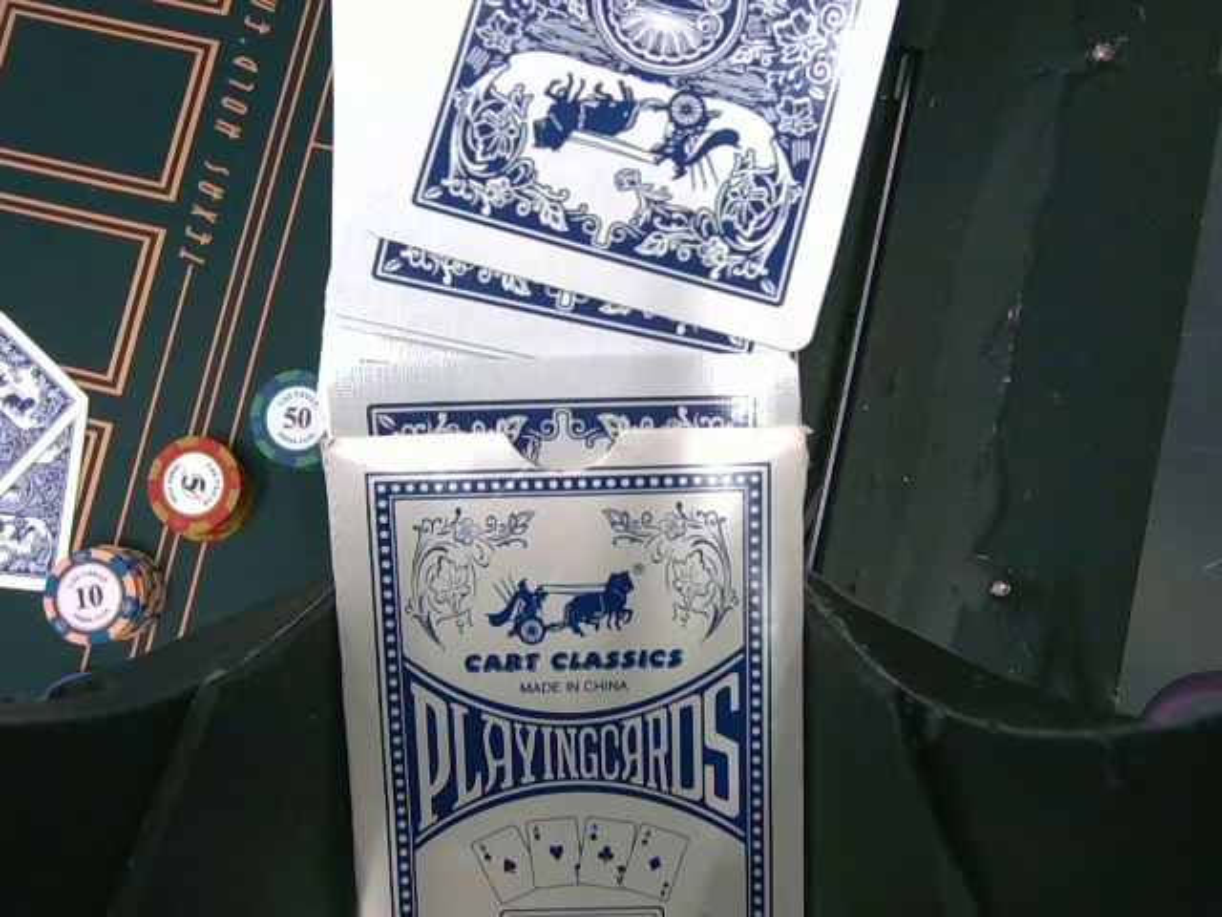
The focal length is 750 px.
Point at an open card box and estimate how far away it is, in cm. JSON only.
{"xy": [575, 690], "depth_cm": 10.2}
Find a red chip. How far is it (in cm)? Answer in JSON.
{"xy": [201, 488], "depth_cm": 31.1}
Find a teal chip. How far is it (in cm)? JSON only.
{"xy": [293, 419], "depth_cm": 30.5}
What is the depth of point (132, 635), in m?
0.323
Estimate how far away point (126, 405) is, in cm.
33.5
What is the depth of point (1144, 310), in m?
0.325
